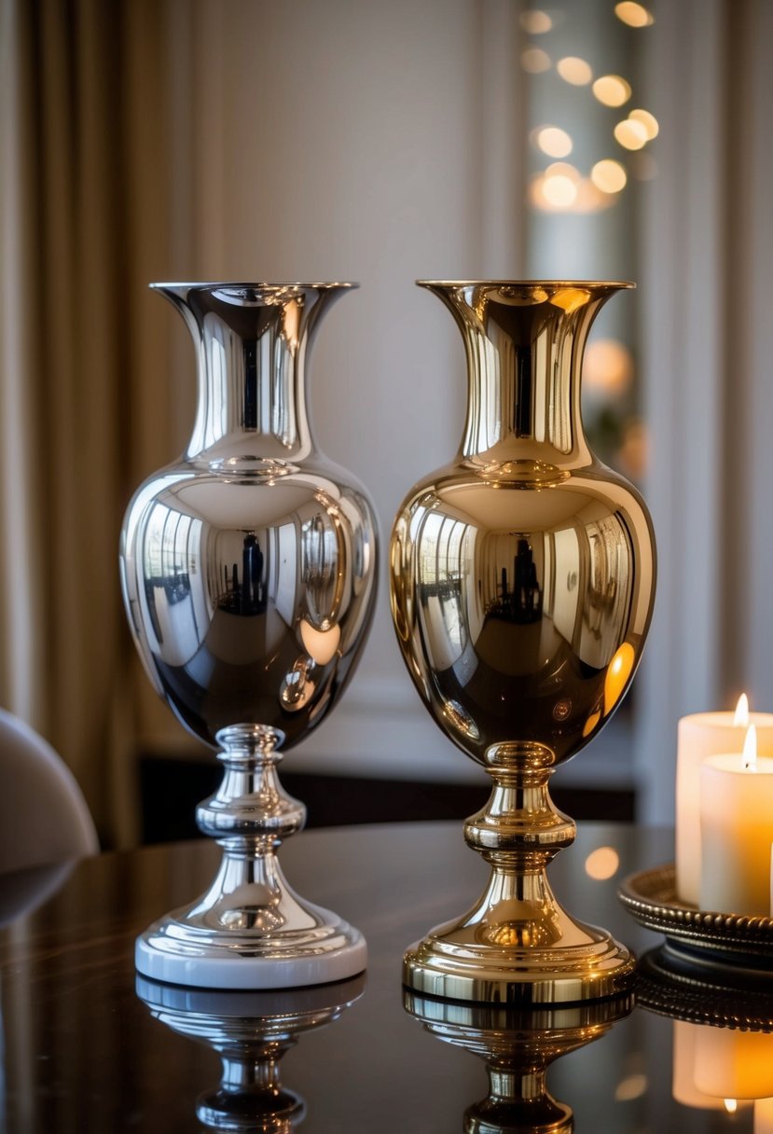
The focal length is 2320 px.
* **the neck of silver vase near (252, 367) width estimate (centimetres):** 6
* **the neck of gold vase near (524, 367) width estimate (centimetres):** 6
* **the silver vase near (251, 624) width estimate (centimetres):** 14
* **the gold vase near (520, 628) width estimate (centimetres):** 14
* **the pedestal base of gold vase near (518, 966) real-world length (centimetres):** 13
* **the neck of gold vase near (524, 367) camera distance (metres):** 1.30
